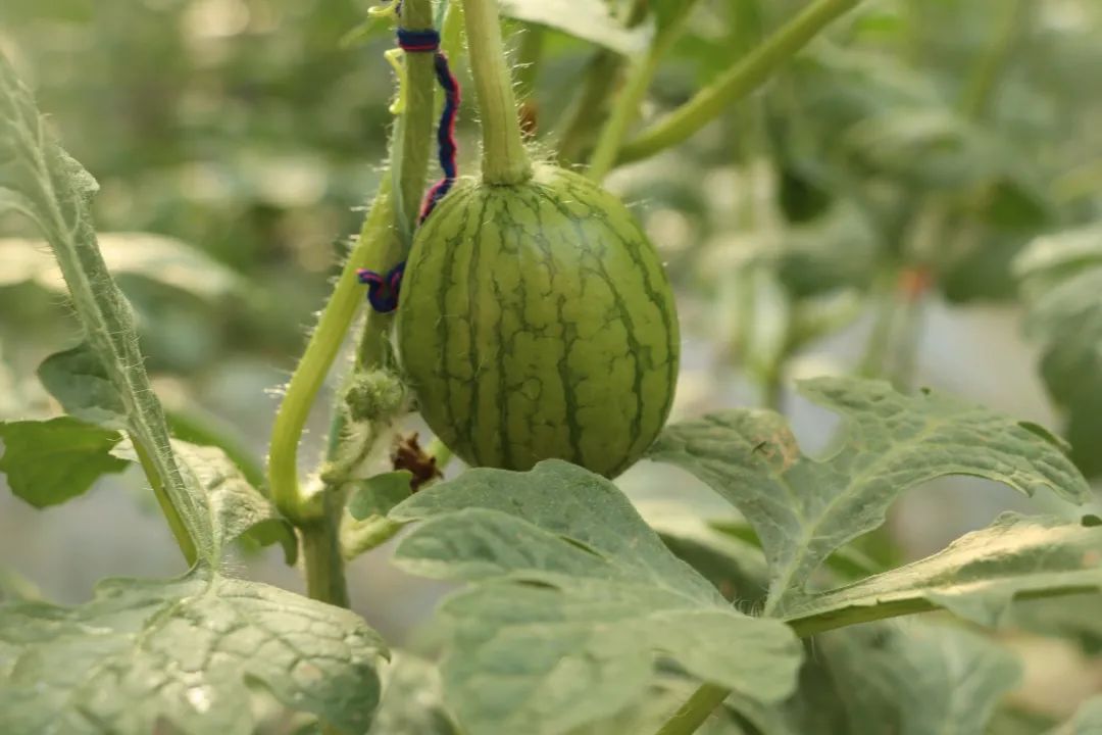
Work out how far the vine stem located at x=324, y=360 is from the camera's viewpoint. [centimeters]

41.2 centimeters

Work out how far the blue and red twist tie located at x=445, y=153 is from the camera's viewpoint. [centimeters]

42.2 centimeters

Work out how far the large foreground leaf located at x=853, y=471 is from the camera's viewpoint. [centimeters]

41.9 centimeters

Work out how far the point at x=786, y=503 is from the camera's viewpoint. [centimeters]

41.6 centimeters

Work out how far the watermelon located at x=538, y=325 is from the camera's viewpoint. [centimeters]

38.9 centimeters

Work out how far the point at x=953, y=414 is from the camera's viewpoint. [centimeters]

42.8 centimeters

